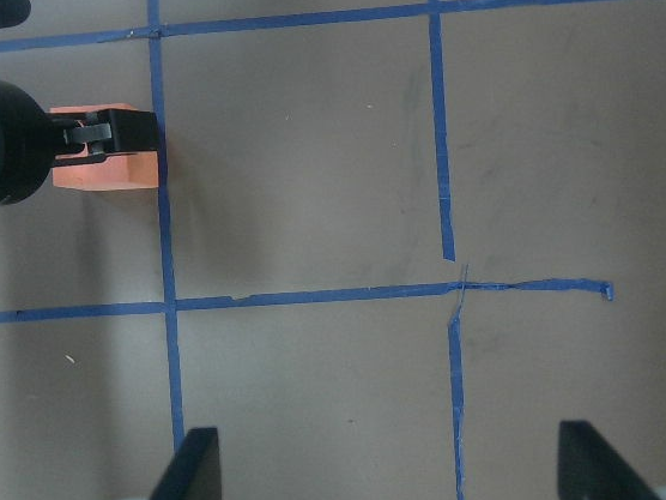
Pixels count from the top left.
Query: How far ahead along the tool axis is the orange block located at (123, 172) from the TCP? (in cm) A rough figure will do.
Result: 28 cm.
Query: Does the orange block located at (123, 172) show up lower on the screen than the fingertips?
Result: No.
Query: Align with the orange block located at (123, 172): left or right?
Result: Left.
